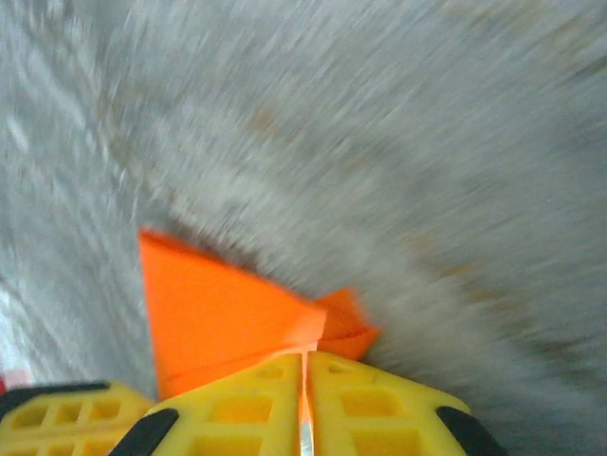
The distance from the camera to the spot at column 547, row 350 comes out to 0.06 m.
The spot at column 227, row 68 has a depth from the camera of 0.09 m.
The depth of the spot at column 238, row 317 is 0.11 m.
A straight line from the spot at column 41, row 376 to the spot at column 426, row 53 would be 0.37 m long.
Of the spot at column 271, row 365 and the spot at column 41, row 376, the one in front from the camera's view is the spot at column 271, row 365.
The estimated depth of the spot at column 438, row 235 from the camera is 0.07 m.
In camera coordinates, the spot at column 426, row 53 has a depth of 0.06 m.
